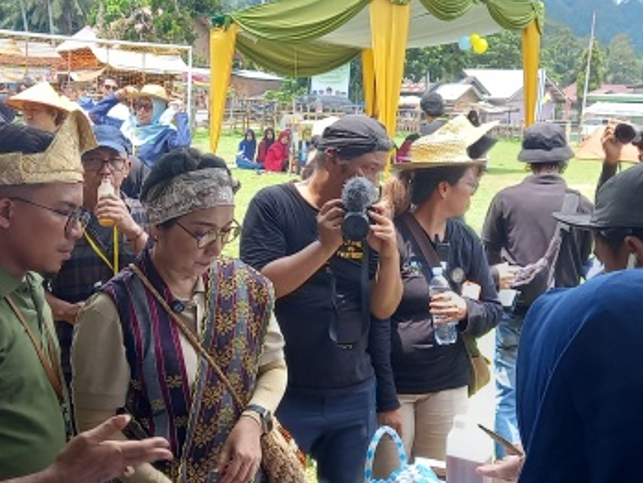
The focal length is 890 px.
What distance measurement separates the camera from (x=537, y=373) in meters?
1.54

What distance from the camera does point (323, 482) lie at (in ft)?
10.9

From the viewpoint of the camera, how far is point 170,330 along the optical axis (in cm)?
227

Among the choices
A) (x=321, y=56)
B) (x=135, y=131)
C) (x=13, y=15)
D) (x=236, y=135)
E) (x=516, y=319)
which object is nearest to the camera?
(x=516, y=319)

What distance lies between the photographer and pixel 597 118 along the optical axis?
174 feet

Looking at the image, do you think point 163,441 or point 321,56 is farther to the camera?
point 321,56

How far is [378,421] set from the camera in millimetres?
3430

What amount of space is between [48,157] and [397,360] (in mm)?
1803

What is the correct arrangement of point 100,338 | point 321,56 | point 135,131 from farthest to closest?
point 321,56
point 135,131
point 100,338

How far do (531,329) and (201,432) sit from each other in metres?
0.98

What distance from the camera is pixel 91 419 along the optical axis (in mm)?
2193

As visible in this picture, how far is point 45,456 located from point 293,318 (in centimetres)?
134

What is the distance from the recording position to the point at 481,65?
7254 centimetres

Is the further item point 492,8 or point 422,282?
point 492,8

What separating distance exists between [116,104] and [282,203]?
5430mm

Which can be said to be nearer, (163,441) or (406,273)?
(163,441)

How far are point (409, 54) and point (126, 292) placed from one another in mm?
55985

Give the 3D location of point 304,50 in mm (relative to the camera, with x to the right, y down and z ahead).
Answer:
(-279, -3071, 14439)

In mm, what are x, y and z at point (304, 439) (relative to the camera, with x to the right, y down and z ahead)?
(-62, 714, 3218)

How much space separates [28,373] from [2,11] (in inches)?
2802

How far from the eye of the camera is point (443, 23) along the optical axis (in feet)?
43.5

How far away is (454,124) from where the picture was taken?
12.6 ft

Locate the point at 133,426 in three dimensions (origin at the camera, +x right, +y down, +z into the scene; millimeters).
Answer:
(-486, 480, 2262)
